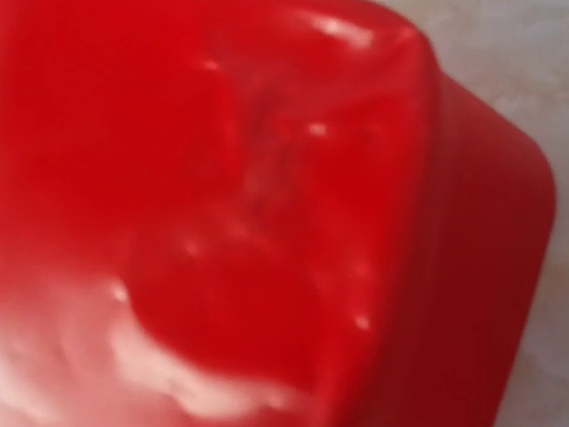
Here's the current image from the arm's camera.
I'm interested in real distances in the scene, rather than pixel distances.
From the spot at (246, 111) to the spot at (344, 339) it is four centimetres.
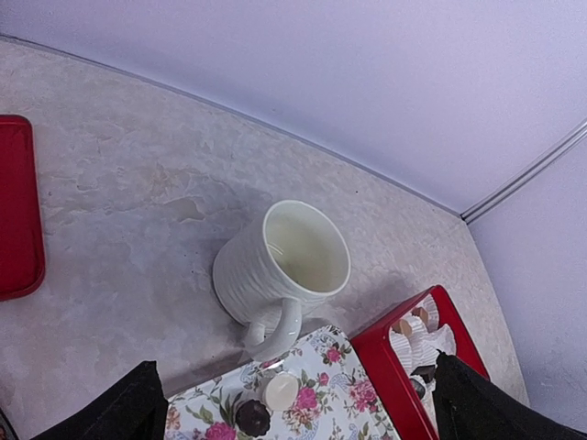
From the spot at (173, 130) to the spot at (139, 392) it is thirty-four centimetres.
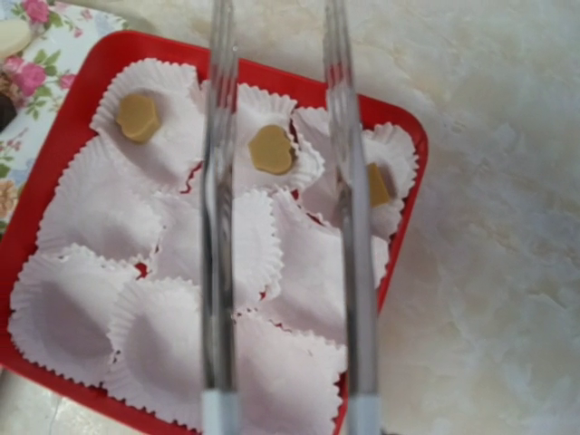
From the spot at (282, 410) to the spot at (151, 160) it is sixteen centimetres.
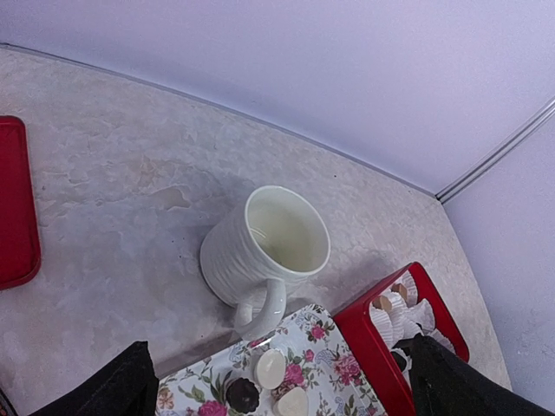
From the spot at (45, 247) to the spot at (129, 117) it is twenty centimetres.
